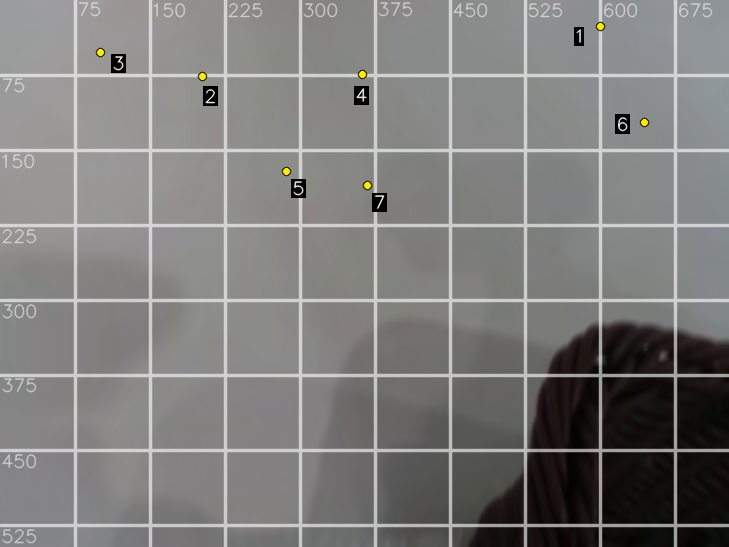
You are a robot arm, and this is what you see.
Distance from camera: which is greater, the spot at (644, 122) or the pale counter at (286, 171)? spot at (644, 122)
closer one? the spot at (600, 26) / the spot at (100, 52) spot at (100, 52)
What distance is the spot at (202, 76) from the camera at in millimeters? 290
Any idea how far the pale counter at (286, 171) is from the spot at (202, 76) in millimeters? 54
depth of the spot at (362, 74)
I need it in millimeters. 306
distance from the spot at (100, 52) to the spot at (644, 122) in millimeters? 244
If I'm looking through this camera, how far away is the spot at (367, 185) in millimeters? 287
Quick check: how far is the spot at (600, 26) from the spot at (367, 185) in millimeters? 158
